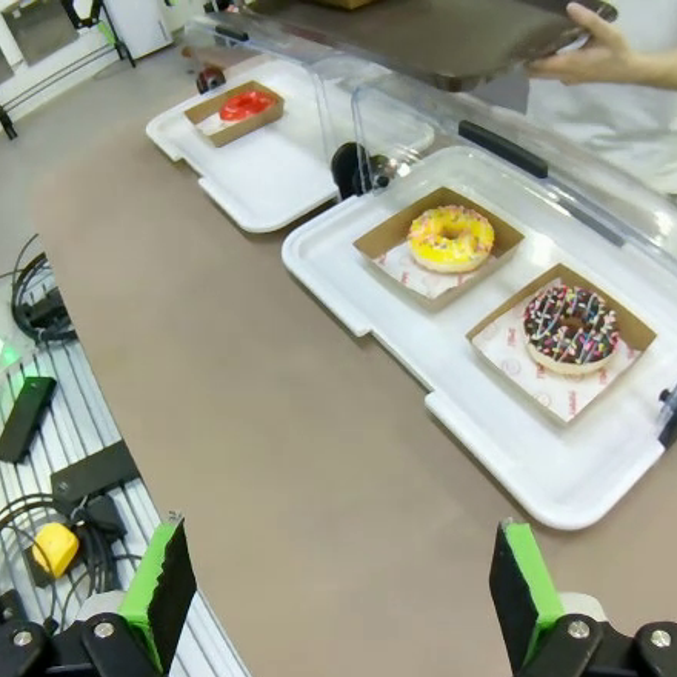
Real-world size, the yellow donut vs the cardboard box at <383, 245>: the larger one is the cardboard box.
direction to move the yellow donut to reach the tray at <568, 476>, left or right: right
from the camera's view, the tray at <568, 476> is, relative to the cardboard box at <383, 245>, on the right.
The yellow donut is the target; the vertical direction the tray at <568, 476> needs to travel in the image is up.
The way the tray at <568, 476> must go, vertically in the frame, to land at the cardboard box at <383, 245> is up.
